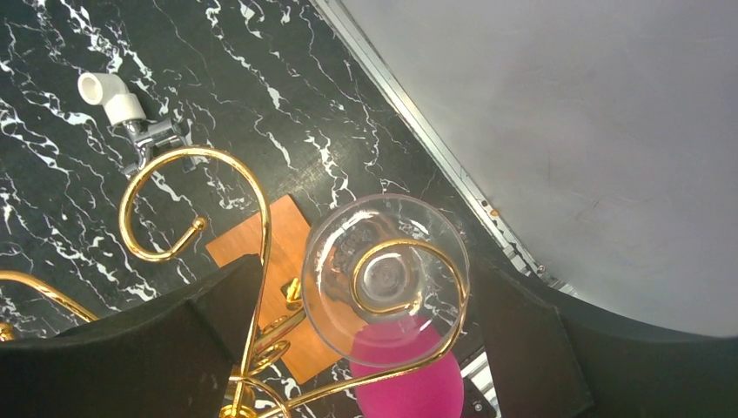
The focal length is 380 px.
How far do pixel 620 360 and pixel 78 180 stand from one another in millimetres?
569

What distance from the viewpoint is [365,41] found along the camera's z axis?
486mm

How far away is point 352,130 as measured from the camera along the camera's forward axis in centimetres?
48.8

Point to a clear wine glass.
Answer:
[338,252]

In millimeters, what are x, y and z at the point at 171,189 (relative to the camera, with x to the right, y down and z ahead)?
(-249, -29, 471)

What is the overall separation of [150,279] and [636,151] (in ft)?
1.691

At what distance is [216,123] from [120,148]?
0.396 feet

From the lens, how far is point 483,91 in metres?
0.316

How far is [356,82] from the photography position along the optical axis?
486 millimetres

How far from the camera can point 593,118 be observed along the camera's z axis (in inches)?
8.60

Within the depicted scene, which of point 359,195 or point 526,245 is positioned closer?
point 359,195

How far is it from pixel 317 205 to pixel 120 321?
1.338ft

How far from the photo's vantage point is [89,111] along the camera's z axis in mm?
458

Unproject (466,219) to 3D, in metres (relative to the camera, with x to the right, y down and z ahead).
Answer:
(0.130, 0.009, 0.507)

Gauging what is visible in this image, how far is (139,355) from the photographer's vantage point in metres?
0.070

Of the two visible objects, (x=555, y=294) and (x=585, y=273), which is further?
(x=585, y=273)

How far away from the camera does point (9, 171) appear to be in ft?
1.486

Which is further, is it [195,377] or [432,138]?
[432,138]
